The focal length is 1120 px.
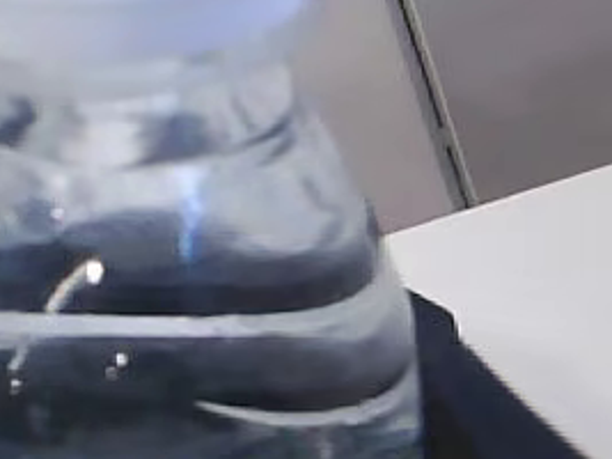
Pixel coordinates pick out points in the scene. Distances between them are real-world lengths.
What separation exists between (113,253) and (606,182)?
2.326 feet

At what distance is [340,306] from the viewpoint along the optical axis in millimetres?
95

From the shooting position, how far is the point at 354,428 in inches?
3.74

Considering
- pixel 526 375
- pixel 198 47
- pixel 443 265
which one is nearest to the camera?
pixel 198 47

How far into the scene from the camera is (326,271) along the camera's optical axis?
0.095 metres

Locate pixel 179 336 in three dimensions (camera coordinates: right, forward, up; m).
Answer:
(-0.010, 0.091, -0.009)

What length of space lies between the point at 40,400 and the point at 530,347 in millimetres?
596

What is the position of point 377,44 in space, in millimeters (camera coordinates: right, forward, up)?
(78, 1234, 202)

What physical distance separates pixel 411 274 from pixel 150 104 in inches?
26.43

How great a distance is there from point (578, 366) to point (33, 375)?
0.581 metres

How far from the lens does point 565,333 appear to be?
2.184 ft

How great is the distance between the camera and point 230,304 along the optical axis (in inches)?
3.60

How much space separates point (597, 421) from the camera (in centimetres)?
61.0

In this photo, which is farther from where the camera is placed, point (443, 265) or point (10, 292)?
point (443, 265)

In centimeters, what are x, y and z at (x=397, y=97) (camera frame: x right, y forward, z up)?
(10.3, 127.3, 14.8)

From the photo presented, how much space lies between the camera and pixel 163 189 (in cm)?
9.1

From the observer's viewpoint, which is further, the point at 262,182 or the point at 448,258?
the point at 448,258

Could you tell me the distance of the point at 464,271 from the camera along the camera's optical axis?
29.02 inches

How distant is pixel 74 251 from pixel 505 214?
697 mm

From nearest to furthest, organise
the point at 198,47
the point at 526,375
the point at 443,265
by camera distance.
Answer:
1. the point at 198,47
2. the point at 526,375
3. the point at 443,265

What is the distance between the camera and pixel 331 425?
0.309 ft

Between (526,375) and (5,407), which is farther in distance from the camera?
(526,375)
